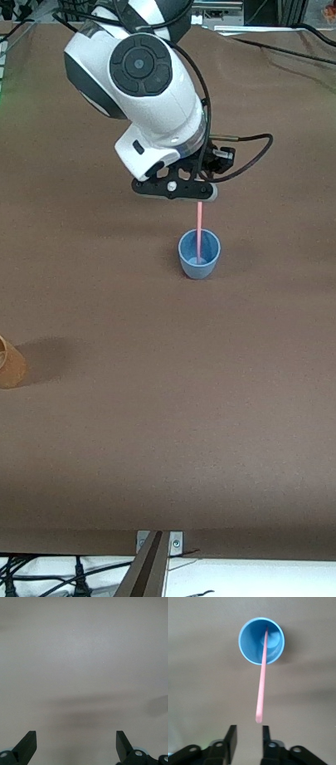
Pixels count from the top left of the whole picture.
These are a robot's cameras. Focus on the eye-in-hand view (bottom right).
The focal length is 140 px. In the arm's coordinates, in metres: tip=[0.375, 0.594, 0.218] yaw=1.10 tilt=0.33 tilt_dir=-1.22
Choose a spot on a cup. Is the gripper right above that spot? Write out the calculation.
Cup: pixel (251, 648)
Going straight down, the gripper lands at: (274, 675)
Error right in the picture ~ -0.042 m
Error up in the picture ~ 0.075 m
Picture right, in the arm's axes = (cos(yaw), sin(yaw)) = (cos(1.10), sin(1.10)) = (0.454, 0.891)
Picture up, in the arm's axes = (-sin(yaw), cos(yaw)) = (-0.891, 0.454)
Move = error right * picture right + error up * picture up = -0.042 * (0.454, 0.891) + 0.075 * (-0.891, 0.454) = (-0.086, -0.003) m
Target = tip + move = (0.375, 0.594) + (-0.086, -0.003) = (0.289, 0.591) m
Distance to move = sqrt((-0.086)**2 + (-0.003)**2) = 0.086 m
Lined up (within 0.02 m)? 0.086 >= 0.02, so no
